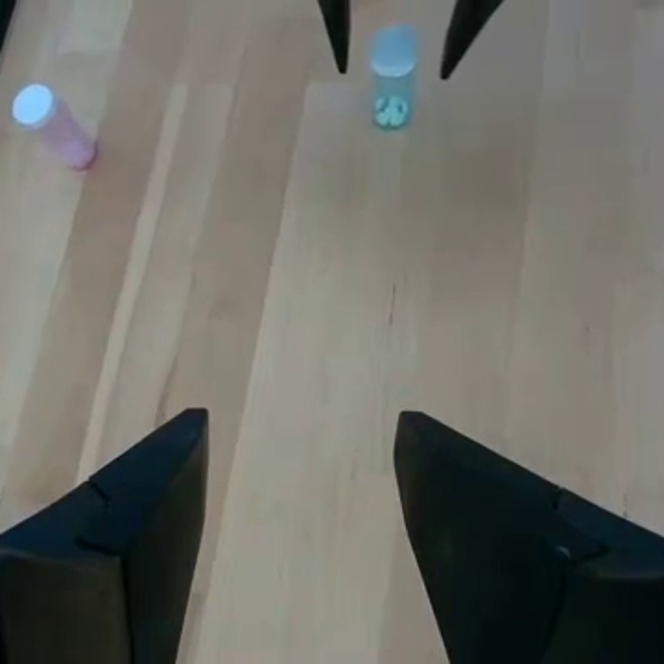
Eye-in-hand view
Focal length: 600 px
From the camera's view, is it untrue that the small bottle at (395,39) is not to the right of the smaller pinkish bottle at (43,113)?
yes

In the horizontal range covered by the small bottle at (395,39) and the smaller pinkish bottle at (43,113), is the smaller pinkish bottle at (43,113) at the right or left end?
left

